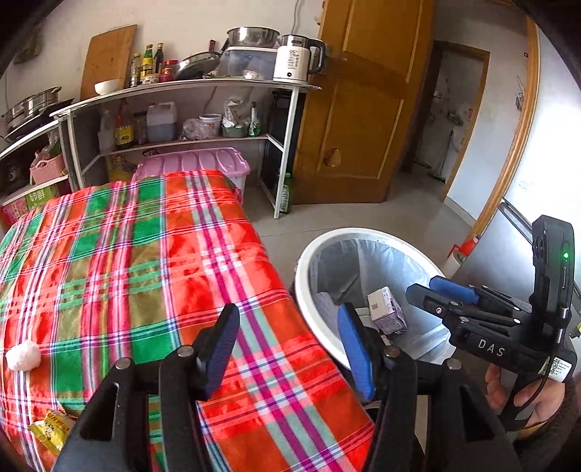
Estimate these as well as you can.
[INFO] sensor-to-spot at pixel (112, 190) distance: 32.1 cm
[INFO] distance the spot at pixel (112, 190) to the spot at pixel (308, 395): 45.4 cm
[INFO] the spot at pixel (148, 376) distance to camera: 6.2 cm
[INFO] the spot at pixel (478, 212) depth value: 169.6 cm
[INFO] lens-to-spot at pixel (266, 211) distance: 126.3 cm
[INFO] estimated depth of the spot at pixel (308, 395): 15.8 cm
